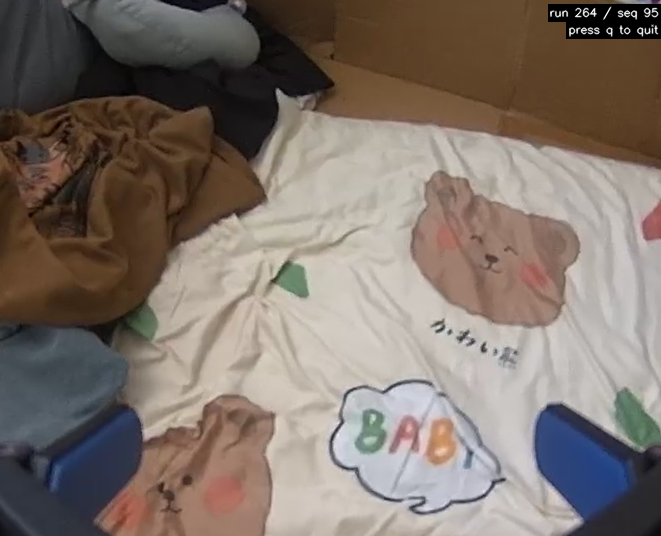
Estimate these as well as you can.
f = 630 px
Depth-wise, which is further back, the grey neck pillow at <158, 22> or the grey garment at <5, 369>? The grey neck pillow
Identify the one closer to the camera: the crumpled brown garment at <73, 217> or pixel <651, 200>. The crumpled brown garment at <73, 217>
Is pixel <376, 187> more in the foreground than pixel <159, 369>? No
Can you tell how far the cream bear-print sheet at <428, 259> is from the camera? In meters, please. 0.713 m
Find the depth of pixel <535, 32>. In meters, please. 0.795 m
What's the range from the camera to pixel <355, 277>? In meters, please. 0.703 m
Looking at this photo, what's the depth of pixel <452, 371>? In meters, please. 0.630 m
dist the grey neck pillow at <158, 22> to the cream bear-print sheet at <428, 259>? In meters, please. 0.443 m
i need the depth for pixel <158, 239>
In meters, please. 0.679 m
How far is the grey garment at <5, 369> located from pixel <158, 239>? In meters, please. 0.226 m
